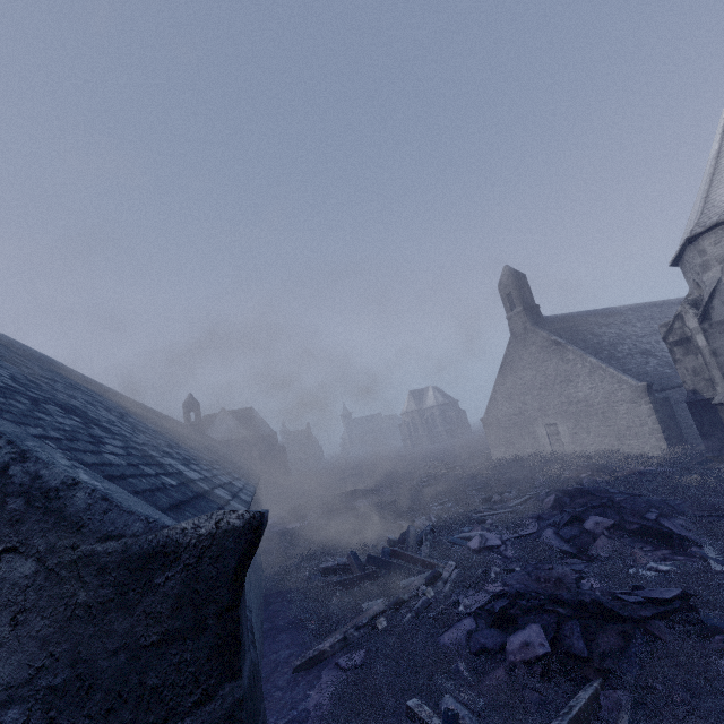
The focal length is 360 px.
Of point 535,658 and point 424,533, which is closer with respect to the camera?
point 535,658

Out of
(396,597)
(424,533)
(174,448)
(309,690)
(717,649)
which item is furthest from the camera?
(424,533)

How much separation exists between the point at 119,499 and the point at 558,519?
10310 mm

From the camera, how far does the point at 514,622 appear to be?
5281mm

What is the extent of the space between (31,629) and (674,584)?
8.02 m

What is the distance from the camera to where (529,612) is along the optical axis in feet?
16.9

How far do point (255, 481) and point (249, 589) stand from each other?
27.4 ft

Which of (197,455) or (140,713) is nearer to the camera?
(140,713)

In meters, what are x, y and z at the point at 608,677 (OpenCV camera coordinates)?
(2.92, 3.74, 4.30)

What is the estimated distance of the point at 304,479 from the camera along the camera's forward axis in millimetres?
56938

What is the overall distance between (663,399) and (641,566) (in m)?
13.5

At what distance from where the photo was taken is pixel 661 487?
10.5 meters

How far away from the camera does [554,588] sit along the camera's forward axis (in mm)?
6277

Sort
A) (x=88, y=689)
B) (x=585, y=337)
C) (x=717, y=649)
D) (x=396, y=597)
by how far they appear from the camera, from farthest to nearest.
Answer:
(x=585, y=337)
(x=396, y=597)
(x=717, y=649)
(x=88, y=689)

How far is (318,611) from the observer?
8.12 meters

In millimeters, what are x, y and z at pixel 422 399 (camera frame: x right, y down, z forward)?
(13271, 8310, 79375)

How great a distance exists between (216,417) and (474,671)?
162 feet

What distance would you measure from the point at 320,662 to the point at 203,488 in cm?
370

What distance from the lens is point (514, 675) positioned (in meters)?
4.40

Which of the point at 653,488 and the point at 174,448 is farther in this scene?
the point at 653,488

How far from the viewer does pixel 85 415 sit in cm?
551

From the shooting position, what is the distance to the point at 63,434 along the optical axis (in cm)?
366

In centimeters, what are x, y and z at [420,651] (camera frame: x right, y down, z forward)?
(85, 423, 530)
